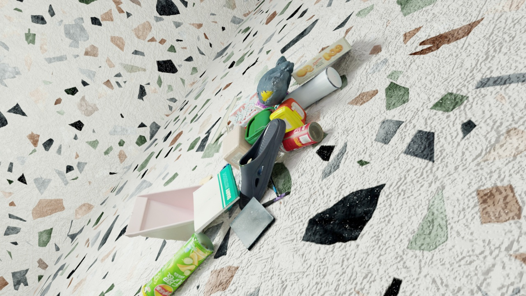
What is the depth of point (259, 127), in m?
1.170
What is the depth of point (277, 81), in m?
1.090
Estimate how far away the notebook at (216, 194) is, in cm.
106.3
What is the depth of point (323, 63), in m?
1.119
